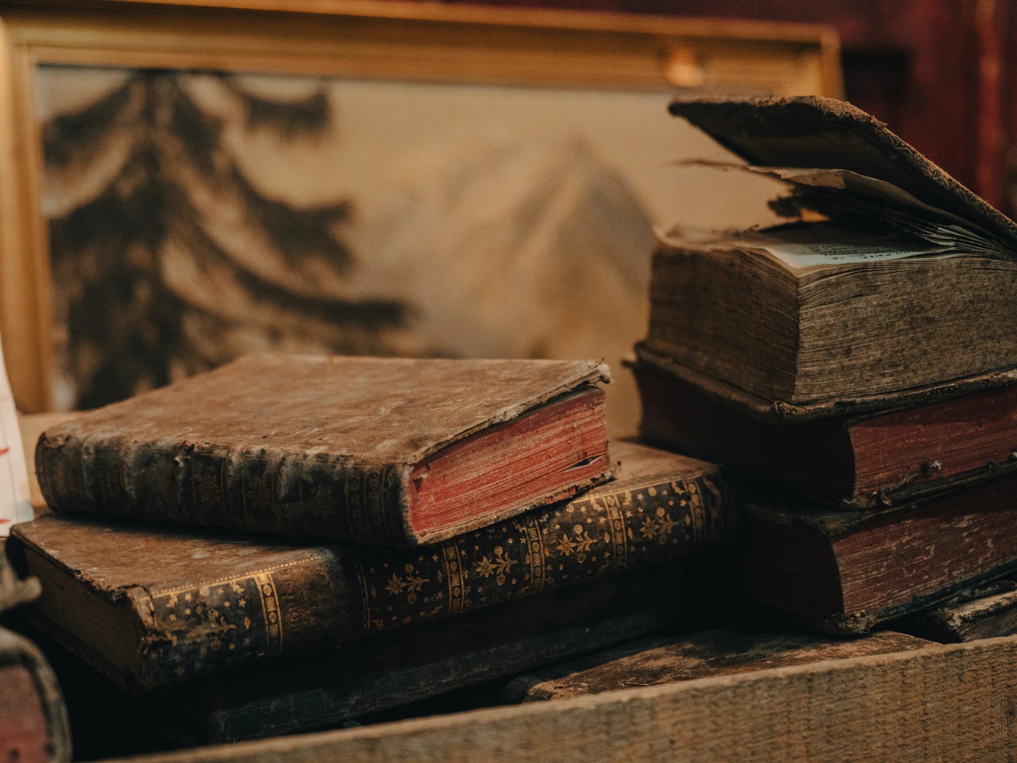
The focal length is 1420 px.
1. how long the book lying flat at x=339, y=590 in real life
Answer in a sentence.
I make the book lying flat at x=339, y=590 about 0.200 m.
2. Now determine: the blurred painting or the book lying flat at x=339, y=590, which is farther from the camera? Answer in a sentence.
That's the blurred painting.
